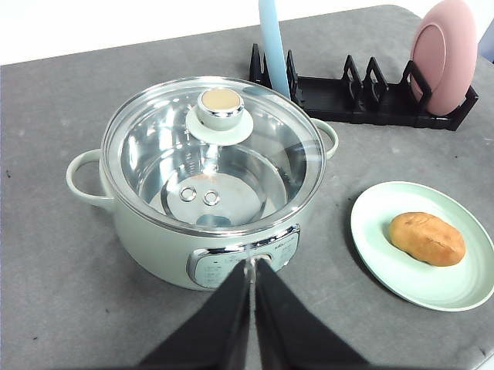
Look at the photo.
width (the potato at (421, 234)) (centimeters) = 6.0
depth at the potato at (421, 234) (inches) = 18.0
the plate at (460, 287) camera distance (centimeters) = 46.0
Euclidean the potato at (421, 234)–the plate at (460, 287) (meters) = 0.087
